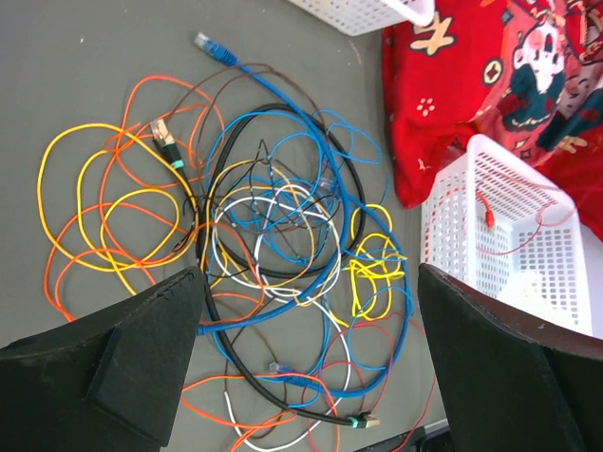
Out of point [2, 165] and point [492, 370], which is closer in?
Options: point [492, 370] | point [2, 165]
point [492, 370]
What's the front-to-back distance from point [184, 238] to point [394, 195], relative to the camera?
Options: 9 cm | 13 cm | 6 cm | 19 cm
19 cm
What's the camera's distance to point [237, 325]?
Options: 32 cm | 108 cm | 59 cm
32 cm
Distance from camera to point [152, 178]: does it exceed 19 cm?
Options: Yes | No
Yes
